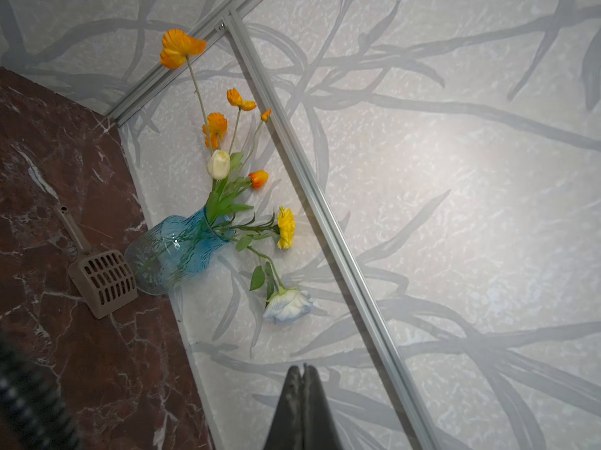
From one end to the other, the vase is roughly 7 in.
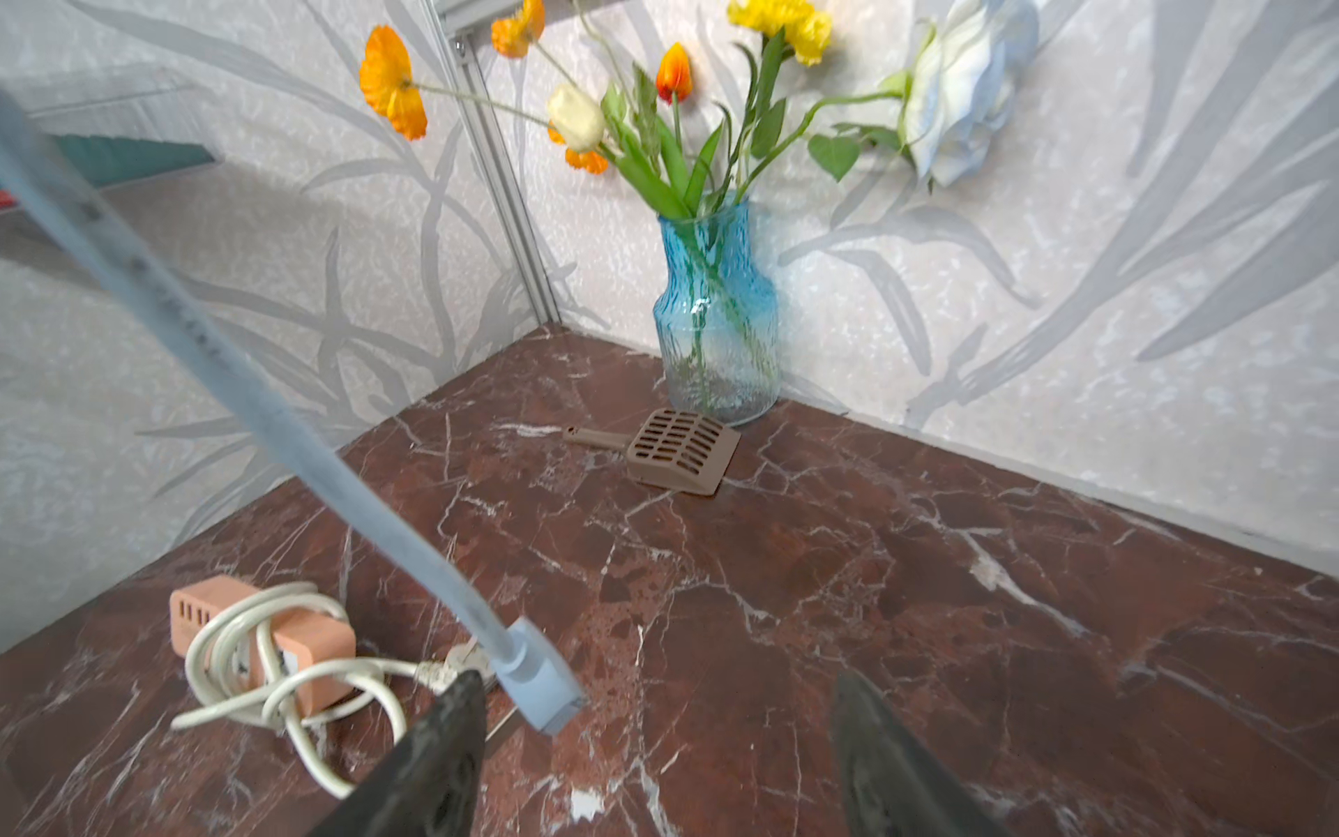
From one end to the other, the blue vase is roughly 7 in.
